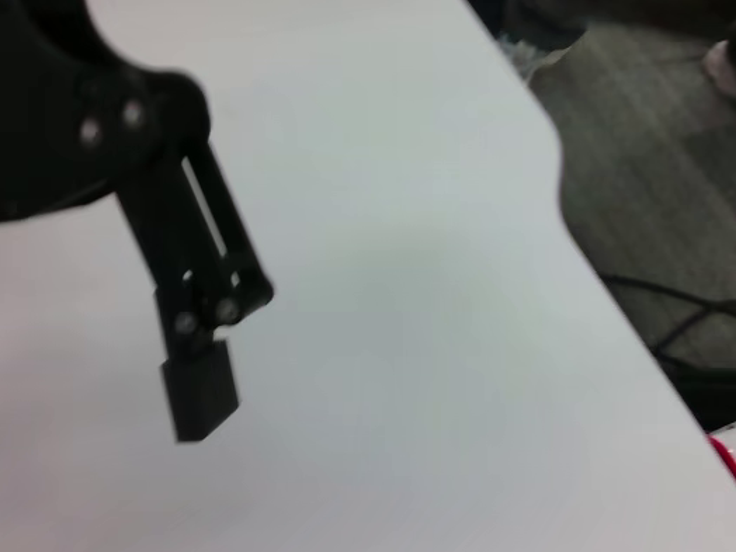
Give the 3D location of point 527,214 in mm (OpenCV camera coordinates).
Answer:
(67, -26, 365)

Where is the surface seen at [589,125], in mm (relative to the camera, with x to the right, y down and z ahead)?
(376, -256, 1488)

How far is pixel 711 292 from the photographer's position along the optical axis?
1297mm

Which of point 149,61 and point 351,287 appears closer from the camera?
point 351,287

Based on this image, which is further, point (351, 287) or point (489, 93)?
point (489, 93)

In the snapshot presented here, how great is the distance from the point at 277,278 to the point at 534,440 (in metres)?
0.117

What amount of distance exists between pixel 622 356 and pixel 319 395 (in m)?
0.116

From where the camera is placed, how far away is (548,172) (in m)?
0.378

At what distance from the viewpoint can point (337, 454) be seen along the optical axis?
299mm

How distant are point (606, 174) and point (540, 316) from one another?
1150 mm

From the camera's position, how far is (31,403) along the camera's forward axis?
0.304m

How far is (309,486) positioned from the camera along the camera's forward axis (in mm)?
291

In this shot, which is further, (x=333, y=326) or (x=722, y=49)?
(x=722, y=49)

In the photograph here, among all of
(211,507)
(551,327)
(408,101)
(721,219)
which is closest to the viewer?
(211,507)

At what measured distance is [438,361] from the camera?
12.69 inches

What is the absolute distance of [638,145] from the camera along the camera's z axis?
1.468 metres

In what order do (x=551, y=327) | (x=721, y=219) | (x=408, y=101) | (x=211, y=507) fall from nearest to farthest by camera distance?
(x=211, y=507)
(x=551, y=327)
(x=408, y=101)
(x=721, y=219)

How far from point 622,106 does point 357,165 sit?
1250 millimetres

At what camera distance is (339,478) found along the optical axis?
293 millimetres

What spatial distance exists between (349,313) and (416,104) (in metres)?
0.120

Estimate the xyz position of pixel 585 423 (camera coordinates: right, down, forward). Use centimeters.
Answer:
(7.8, 5.3, 31.0)

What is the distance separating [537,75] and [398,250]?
1.287 m

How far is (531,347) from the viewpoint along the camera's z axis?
328 millimetres
